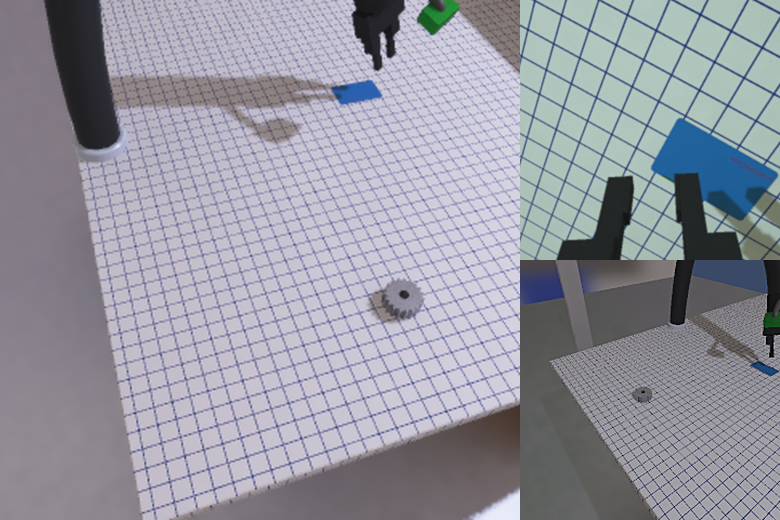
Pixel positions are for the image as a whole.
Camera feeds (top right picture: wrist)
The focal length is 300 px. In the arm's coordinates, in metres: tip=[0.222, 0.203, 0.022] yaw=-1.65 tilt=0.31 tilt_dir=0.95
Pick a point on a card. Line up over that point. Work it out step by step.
Card: pixel (716, 167)
Spot straight below the gripper: (680, 132)
Offset right in the picture ≈ 0.028 m
Offset up in the picture ≈ -0.028 m
Picture right, in the arm's axes = (cos(yaw), sin(yaw)) = (cos(-1.65), sin(-1.65)) = (-0.079, -0.997)
Picture up, in the arm's axes = (-sin(yaw), cos(yaw)) = (0.997, -0.079)
Move = offset right · picture right + offset up · picture up = 0.028 · (-0.079, -0.997) + (-0.028) · (0.997, -0.079) = (-0.030, -0.026) m
Target = tip + move = (0.222, 0.203) + (-0.030, -0.026) = (0.192, 0.177) m
Length of the move = √((-0.030)² + (-0.026)²) = 0.040 m
Lined up before moving (within 0.02 m)? 0.040 ≥ 0.02, so no
